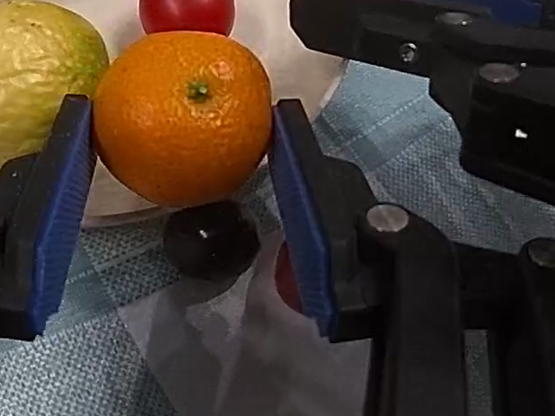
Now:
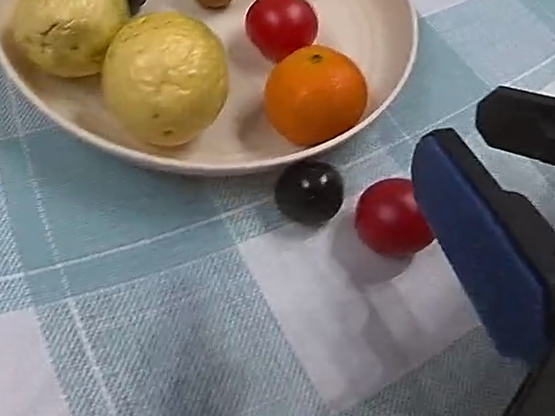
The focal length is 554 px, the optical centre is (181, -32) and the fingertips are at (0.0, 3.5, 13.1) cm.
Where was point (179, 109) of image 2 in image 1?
[13, 122]
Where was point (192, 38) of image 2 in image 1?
[44, 22]
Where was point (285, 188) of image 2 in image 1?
[176, 234]
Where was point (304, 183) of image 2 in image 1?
[202, 231]
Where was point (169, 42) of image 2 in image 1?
[8, 31]
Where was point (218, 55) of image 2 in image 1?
[80, 44]
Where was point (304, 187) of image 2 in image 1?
[203, 235]
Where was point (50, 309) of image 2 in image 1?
out of view
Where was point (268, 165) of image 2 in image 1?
[147, 205]
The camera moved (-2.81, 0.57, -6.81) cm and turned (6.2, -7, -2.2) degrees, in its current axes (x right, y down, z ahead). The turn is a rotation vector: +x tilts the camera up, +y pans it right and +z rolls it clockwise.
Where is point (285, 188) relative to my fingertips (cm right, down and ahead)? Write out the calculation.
Same point in image 1: (176, 234)
Lens distortion: significant, but it mostly cancels in the depth
With the camera's turn undone = (176, 234) rotated by (-6.2, 7, 2.2) degrees = (234, 315)
Disparity in y = 315 - 188 = 127 px
Pixels from centre = 315 - (-32) = 347 px
Depth = (focal length * move down - pixels from centre * move ahead) / disparity = (554 * 0.57 - 347 * (-6.81)) / 127 = (315.78 - (-2363.07)) / 127 = 2678.85 / 127 = 21.1 cm
Right of the camera ≈ 4.2 cm
Down from the camera ≈ 9.0 cm
From the fingertips = (right, down, depth) - fingertips = (4.2, 9.0, 21.1) - (0.0, 3.5, 13.1) = (4.2, 5.5, 8.0) cm
Between the fingers? no
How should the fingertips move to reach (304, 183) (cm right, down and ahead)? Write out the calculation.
Same point in image 1: (202, 231)
Lens distortion: significant, but it mostly cancels in the depth
With the camera's turn undone = (202, 231) rotated by (-6.2, 7, 2.2) degrees = (262, 314)
Disparity in y = 314 - 183 = 131 px
Pixels from centre = 314 - (-32) = 346 px
Depth = (focal length * move down - pixels from centre * move ahead) / disparity = (554 * 0.57 - 346 * (-6.81)) / 131 = (315.78 - (-2356.26)) / 131 = 2672.04 / 131 = 20.4 cm
Right of the camera ≈ 4.9 cm
Down from the camera ≈ 8.6 cm
From the fingertips = (right, down, depth) - fingertips = (4.9, 8.6, 20.4) - (0.0, 3.5, 13.1) = (4.9, 5.1, 7.3) cm
Between the fingers? no
